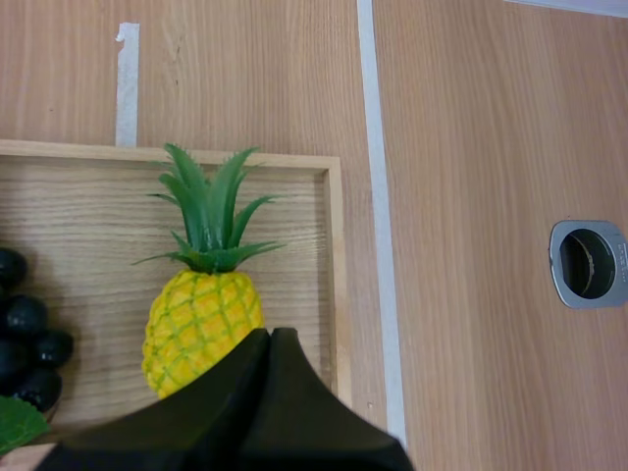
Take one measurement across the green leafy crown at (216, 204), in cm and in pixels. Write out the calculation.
Actual span ≈ 5.2 cm
Endpoints: (213, 272), (219, 167)
Span in pixels = √((219 - 213)² + (272 - 167)²) = 105 px
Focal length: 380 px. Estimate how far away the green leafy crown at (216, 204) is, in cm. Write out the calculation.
Distance = focal length · actual span / span in pixels = 380 · 5.2 / 105 = 18.8 cm
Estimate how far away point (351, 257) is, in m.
0.26
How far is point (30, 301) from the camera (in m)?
0.18
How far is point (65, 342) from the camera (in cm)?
19.1
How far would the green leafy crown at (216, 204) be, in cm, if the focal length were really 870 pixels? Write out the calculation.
Distance = focal length · actual span / span in pixels = 870 · 5.2 / 105 = 43.1 cm
